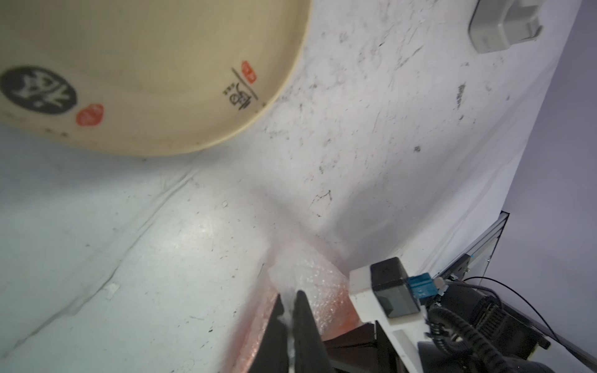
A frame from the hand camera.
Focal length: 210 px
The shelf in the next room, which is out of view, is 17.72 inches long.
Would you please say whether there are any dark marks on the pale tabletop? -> Yes, there are some dark marks on the pale tabletop.
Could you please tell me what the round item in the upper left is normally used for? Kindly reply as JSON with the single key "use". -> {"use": "holding or serving food"}
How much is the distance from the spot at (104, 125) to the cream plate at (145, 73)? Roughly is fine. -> approximately 1 inch
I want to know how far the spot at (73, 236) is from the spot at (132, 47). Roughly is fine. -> approximately 3 inches
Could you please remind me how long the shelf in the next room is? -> The shelf in the next room is 17.72 inches long.
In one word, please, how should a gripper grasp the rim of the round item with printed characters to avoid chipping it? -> Gently
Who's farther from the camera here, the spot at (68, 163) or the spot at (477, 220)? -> the spot at (477, 220)
